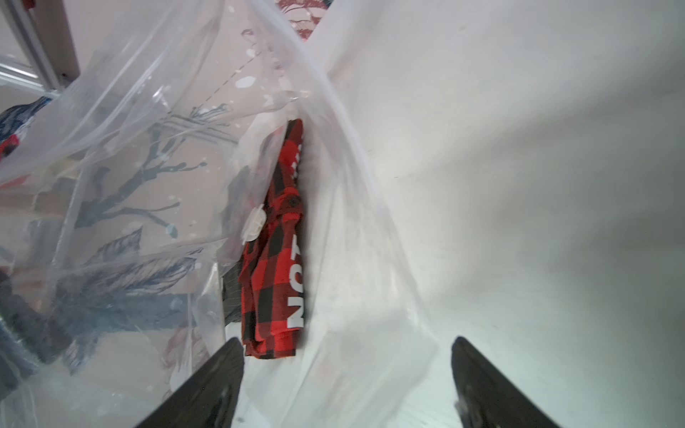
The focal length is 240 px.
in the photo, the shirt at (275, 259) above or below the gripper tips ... above
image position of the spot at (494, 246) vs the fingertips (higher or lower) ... higher
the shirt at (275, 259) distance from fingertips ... 22.4 centimeters
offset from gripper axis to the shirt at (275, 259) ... 8.5 centimeters to the left; 9.7 centimeters down
